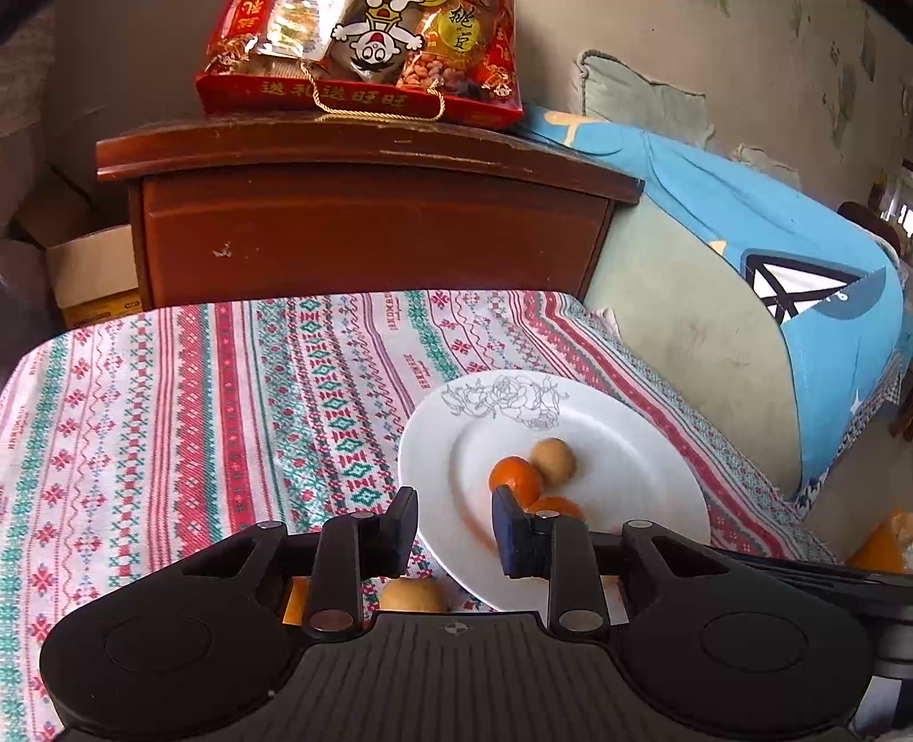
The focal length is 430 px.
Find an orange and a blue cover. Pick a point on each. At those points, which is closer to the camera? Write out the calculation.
Orange: at (514, 472), depth ≈ 23.1 cm
Blue cover: at (781, 214), depth ≈ 26.9 cm
Depths: 23.1 < 26.9
Closer to the camera: orange
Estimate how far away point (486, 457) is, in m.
0.270
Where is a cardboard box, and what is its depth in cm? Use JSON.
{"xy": [102, 287], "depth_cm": 33.2}
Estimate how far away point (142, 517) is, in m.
0.177
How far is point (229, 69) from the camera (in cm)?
32.4
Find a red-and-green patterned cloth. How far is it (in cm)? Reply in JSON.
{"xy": [157, 434], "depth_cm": 22.5}
